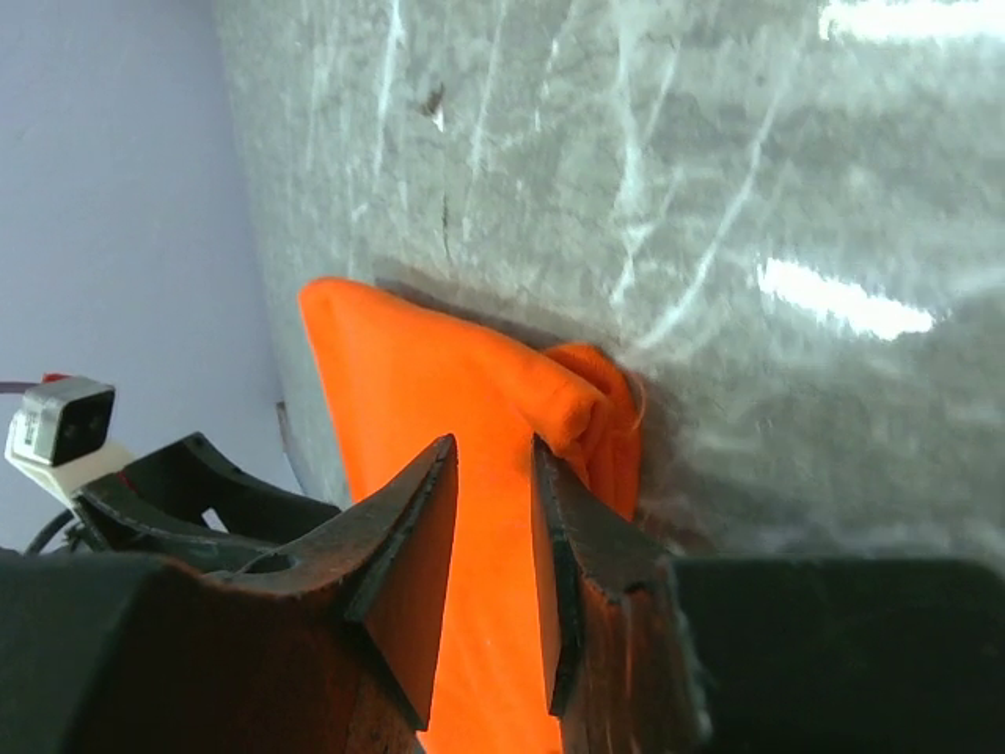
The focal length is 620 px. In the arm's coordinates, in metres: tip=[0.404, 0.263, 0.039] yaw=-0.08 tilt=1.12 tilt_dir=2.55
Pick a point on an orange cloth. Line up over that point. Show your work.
Orange cloth: pixel (413, 376)
Where the gripper would land: (533, 439)
Gap right in the image ~ -0.059 m
Gap up in the image ~ -0.004 m
Image right, in the arm's axes = (cos(yaw), sin(yaw)) = (cos(-0.08), sin(-0.08)) = (0.997, -0.080)
Image up, in the arm's axes = (-sin(yaw), cos(yaw)) = (0.080, 0.997)
Move = gap right * image right + gap up * image up = -0.059 * (0.997, -0.080) + (-0.004) * (0.080, 0.997) = (-0.059, 0.001) m
New position = tip + move = (0.404, 0.263) + (-0.059, 0.001) = (0.345, 0.264) m
Distance to move = sqrt((-0.059)**2 + 0.001**2) = 0.059 m
Lined up already (within 0.02 m)? 0.059 >= 0.02, so no
